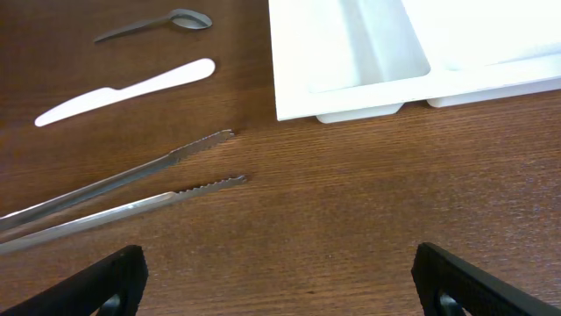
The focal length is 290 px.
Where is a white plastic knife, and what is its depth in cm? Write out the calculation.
Pixel: (194, 71)
Edge pixels: (38, 117), (215, 64)
Size in the image = sqrt((215 - 38)**2 + (117 - 64)**2) = 185 px
Actual size ~ 17.5 cm
Depth = focal length * actual size / size in the image = 290 * 17.5 / 185 = 27.4 cm
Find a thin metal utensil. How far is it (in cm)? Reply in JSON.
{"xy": [168, 197], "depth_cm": 20.3}
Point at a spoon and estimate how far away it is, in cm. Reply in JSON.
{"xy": [191, 20], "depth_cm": 28.8}
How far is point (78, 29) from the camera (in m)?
0.32
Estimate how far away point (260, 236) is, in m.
0.18
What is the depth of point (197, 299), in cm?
17.0
